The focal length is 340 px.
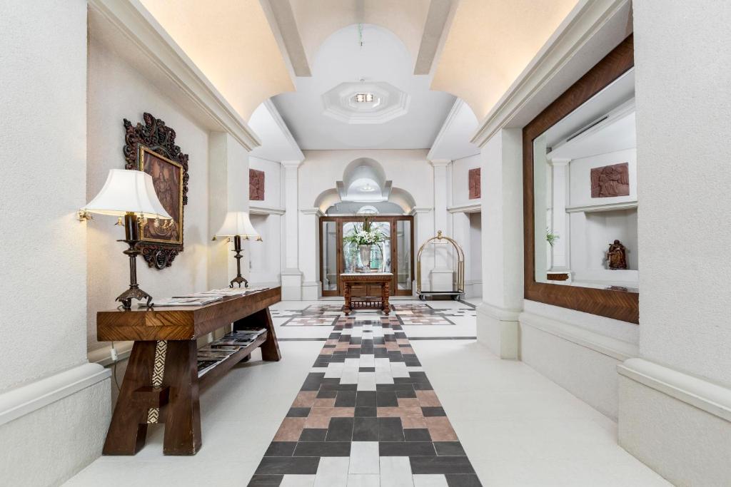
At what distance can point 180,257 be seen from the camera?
333 cm

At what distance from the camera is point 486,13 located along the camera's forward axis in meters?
3.27

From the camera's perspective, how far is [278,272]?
31.8ft

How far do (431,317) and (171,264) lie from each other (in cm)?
478

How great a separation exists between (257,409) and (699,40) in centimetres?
336

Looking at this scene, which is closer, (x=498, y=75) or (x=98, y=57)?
(x=98, y=57)

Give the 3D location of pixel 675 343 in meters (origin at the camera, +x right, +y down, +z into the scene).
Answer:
(1.53, 0.49, 1.66)

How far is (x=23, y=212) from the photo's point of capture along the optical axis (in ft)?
5.16

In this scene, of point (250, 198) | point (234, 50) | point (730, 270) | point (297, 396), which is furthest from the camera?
point (250, 198)

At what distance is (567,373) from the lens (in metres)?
2.88

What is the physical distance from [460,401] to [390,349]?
163 centimetres

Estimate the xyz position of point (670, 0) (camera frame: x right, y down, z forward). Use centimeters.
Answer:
(152, -121, 167)

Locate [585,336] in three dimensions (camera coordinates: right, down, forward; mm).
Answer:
(1748, 745, 2682)

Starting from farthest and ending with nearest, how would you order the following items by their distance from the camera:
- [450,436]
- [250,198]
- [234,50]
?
1. [250,198]
2. [234,50]
3. [450,436]

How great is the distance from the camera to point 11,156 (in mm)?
1511

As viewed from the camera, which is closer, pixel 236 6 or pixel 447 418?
pixel 447 418

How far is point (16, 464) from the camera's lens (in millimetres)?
1476

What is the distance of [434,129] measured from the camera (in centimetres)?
827

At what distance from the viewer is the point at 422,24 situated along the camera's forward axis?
3748 millimetres

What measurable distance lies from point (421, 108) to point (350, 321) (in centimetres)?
465

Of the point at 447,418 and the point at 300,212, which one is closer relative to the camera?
the point at 447,418

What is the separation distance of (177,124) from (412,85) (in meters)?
4.37

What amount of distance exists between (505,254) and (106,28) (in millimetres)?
4046
